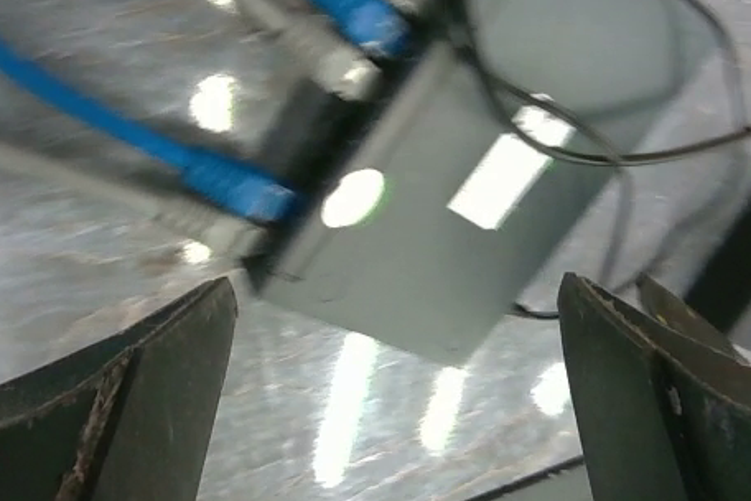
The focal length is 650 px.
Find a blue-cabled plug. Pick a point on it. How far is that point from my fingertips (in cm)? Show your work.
Where the fingertips would meet: at (394, 289), depth ≈ 14.9 cm
Blue-cabled plug: at (239, 188), depth ≈ 18.5 cm
Ahead = object depth - fingertip depth = 18.5 - 14.9 = 3.6 cm
Right of the fingertips ≈ -4.5 cm
Down from the fingertips ≈ -2.4 cm
Total distance = √(ahead² + right² + down²) = √(3.6² + (-4.5)² + (-2.4)²) = 6.2 cm
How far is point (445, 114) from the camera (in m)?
0.19
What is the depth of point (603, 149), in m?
0.23
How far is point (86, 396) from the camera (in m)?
0.08
